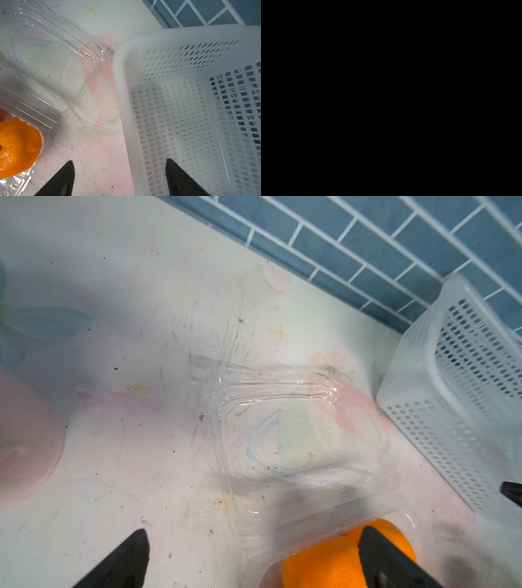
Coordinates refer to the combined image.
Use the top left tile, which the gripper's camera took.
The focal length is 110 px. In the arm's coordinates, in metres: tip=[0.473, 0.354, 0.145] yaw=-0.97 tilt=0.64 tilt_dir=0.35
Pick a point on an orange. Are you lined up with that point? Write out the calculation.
Orange: at (5, 147)
Going straight down, the gripper lands at: (105, 138)
Error right in the picture ≈ -0.135 m
Error up in the picture ≈ 0.000 m
Picture right, in the arm's axes = (cos(yaw), sin(yaw)) = (cos(-0.97), sin(-0.97)) = (0.565, -0.825)
Picture up, in the arm's axes = (-sin(yaw), cos(yaw)) = (0.825, 0.565)
Move = error right · picture right + error up · picture up = -0.135 · (0.565, -0.825) + 0.000 · (0.825, 0.565) = (-0.076, 0.111) m
Target = tip + move = (0.473, 0.354) + (-0.076, 0.111) = (0.397, 0.465) m
Distance to move = √((-0.076)² + 0.111²) = 0.135 m
Lined up (within 0.02 m)? 0.135 ≥ 0.02, so no
